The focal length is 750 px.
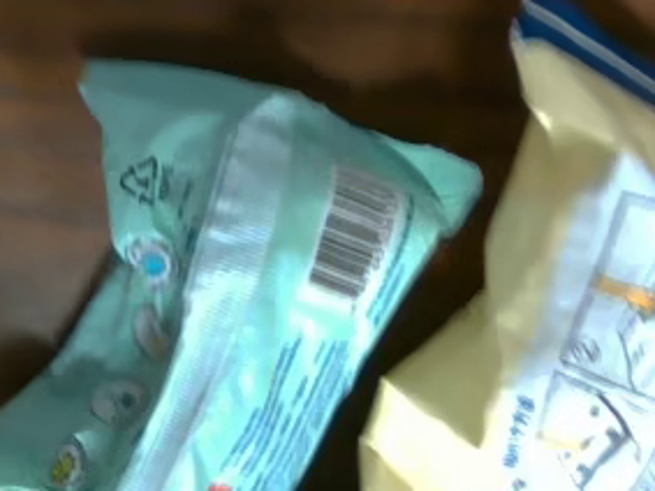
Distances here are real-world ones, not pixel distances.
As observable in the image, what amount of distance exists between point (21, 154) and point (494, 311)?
10.2cm

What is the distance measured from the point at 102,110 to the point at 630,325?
3.89 inches

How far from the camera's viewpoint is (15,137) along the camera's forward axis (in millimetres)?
155

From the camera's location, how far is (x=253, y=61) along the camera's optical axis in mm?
166

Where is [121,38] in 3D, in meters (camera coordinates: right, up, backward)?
(-0.044, 0.044, -0.157)

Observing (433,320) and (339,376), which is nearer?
(339,376)

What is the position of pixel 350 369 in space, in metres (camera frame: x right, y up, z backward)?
(0.004, -0.025, -0.150)

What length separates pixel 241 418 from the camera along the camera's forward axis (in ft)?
0.472

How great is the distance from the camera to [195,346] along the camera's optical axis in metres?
0.137

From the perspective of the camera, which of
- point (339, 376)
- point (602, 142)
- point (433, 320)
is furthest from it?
point (433, 320)

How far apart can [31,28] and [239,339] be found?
78mm

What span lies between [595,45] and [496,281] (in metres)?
0.043

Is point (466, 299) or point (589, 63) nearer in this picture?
point (589, 63)

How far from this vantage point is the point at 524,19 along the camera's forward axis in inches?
5.03

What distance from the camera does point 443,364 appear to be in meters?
0.150

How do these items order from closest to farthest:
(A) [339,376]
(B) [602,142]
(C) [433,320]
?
1. (B) [602,142]
2. (A) [339,376]
3. (C) [433,320]

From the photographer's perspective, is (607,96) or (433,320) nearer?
(607,96)

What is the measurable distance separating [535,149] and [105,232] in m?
0.092

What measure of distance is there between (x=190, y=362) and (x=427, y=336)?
0.072 meters

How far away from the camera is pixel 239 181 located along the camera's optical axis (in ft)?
0.449

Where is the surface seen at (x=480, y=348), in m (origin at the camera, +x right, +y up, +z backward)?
(0.028, -0.019, -0.143)

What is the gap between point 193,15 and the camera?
0.160 m

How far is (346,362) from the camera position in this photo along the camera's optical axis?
0.487ft
